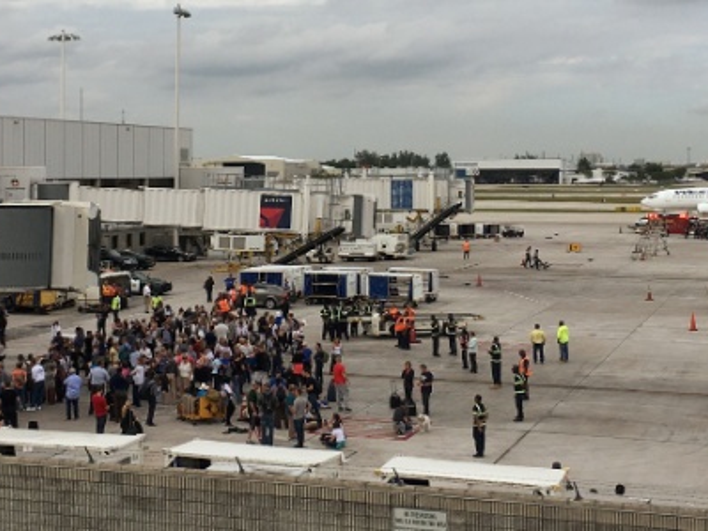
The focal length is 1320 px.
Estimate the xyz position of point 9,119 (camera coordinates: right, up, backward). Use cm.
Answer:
(-1759, 747, -6674)

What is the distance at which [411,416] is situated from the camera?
2778 centimetres

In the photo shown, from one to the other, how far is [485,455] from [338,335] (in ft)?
56.6

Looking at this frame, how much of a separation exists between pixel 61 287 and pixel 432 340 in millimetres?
12349

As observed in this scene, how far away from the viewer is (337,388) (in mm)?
29734

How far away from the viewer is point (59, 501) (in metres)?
15.1

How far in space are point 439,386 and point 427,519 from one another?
1927cm

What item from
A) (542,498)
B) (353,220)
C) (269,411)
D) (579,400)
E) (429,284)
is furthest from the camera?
(353,220)

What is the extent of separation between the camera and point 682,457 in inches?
977

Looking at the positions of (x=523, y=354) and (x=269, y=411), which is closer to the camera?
(x=269, y=411)

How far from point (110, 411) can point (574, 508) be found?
53.8 feet

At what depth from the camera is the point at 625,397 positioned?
3169cm

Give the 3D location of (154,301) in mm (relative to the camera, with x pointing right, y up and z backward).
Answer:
(-6994, -1276, -46126)

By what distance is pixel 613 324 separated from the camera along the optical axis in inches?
1839

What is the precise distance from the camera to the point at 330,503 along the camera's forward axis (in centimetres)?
1432

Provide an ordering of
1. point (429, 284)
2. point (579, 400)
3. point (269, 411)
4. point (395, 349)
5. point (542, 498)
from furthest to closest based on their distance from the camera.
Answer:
point (429, 284) > point (395, 349) > point (579, 400) > point (269, 411) > point (542, 498)

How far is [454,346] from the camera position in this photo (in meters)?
39.0

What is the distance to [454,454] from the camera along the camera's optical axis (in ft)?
81.6

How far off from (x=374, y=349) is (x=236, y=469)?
2450cm

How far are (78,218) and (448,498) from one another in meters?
19.6

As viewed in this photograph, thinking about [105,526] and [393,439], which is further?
[393,439]

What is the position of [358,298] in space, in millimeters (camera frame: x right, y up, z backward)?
(170, -1273, -51379)

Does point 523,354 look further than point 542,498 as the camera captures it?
Yes
